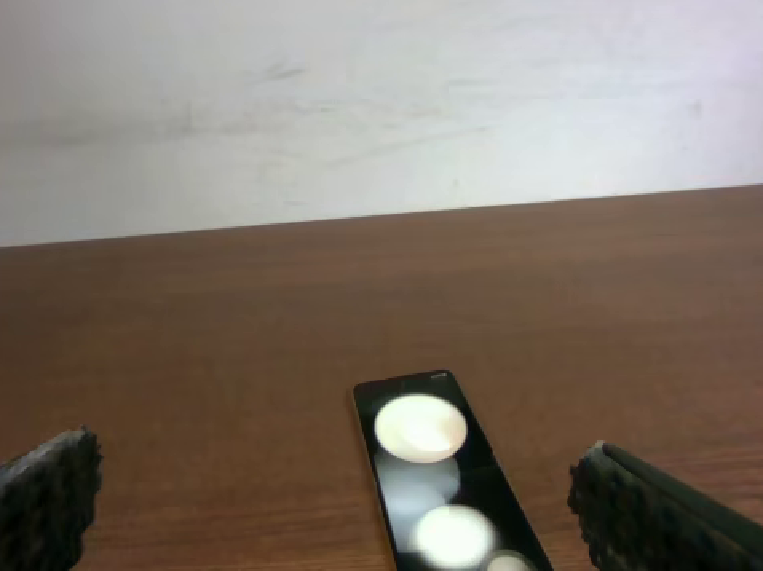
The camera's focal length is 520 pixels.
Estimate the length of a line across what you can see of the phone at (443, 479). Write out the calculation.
True span ≈ 6.9 cm
Edge pixels: (380, 497), (499, 464)
Span in the image = √((499 - 380)² + (497 - 464)²) = 123 px
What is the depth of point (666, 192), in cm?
60.9
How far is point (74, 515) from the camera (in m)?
0.09
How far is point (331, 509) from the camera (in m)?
0.28
